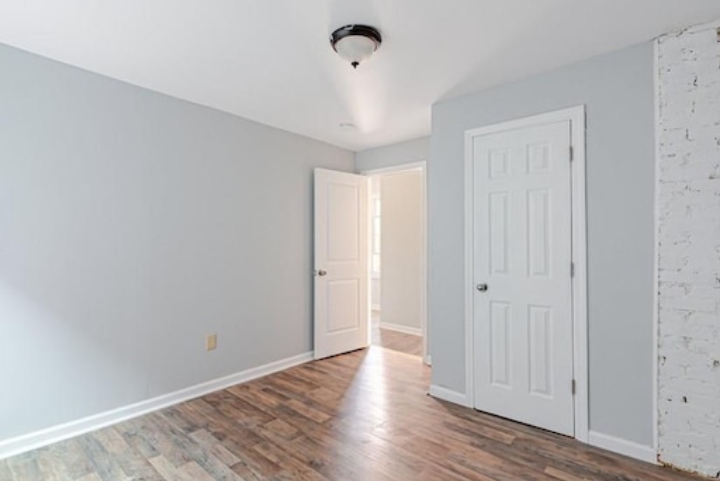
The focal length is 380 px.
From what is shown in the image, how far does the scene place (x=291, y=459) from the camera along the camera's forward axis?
2256mm

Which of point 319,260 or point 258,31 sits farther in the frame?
point 319,260

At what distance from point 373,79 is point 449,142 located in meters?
0.85

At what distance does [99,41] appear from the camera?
2.15 m

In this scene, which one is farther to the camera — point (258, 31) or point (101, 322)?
point (101, 322)

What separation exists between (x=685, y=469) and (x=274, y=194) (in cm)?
352

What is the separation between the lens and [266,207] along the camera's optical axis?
12.2ft

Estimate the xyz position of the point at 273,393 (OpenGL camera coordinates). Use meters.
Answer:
(-0.74, -1.29, -3.22)

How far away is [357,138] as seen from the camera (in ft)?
13.9

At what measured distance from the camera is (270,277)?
12.4 feet

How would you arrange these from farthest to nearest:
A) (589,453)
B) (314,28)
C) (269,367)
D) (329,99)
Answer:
(269,367)
(329,99)
(589,453)
(314,28)

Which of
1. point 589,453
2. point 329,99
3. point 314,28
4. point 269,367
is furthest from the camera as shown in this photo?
point 269,367

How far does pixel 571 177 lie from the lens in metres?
2.62

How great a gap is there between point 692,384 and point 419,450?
60.9 inches

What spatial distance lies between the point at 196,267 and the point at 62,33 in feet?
5.97

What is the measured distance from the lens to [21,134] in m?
2.23

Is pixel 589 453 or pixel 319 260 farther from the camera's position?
pixel 319 260

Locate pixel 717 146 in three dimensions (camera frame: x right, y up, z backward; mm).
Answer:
(1900, 504, -2154)

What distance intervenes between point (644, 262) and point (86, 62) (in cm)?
374

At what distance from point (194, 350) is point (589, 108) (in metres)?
3.42

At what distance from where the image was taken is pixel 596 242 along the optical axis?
2.54 m

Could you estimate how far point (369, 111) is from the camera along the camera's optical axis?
11.1ft

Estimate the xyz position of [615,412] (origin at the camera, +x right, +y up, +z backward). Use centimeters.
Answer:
(155, -105, -247)
